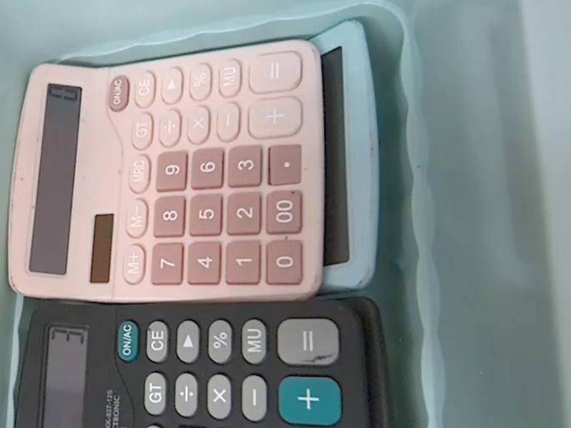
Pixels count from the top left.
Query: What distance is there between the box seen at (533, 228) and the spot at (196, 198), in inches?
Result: I get 5.4 inches.
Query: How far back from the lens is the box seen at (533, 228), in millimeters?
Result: The camera is 168 millimeters from the box seen at (533, 228).
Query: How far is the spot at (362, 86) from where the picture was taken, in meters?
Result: I'd say 0.284 meters.
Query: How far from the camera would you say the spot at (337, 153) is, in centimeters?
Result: The camera is 27.9 centimeters from the spot at (337, 153).
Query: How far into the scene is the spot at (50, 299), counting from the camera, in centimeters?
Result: Maybe 25.5 centimeters.
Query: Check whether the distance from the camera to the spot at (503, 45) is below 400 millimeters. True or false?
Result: True
